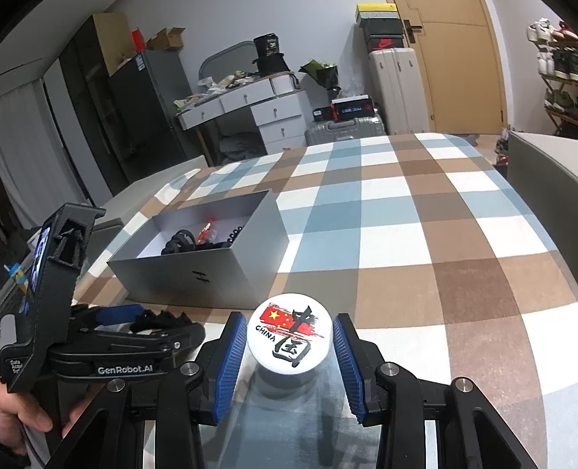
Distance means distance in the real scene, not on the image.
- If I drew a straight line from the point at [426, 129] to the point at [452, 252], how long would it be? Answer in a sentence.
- It's about 1.58 m.
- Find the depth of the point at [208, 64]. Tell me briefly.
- Depth: 1.81 m.
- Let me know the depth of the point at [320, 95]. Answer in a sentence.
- The camera is 1.83 m from the point at [320, 95].
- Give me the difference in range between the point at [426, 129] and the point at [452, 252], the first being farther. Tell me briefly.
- 1.20 m more distance.
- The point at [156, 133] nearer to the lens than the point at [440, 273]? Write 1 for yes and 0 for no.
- 0
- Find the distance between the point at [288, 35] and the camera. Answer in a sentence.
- The point at [288, 35] sits about 1.63 m away.
